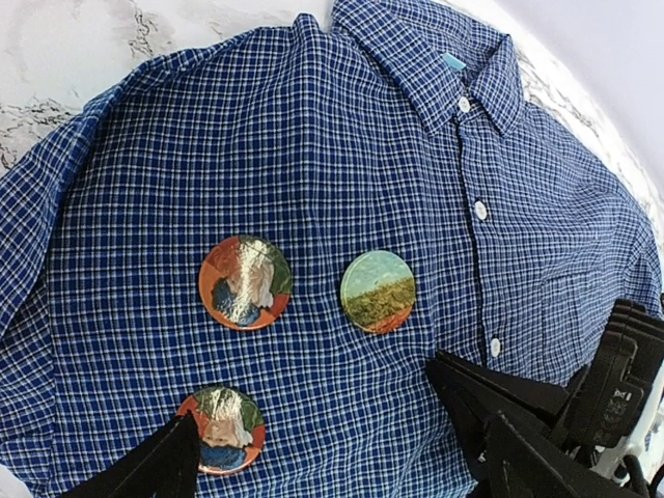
will need to grip the orange-rimmed badge near (245,280), how wide is it
In meters, please.
about 0.044 m

What's the depth to the garment near (330,145) in meters?
about 0.183 m

How distant is the orange-rimmed badge near (245,280) from the collar near (407,35) in meters?
about 0.188 m

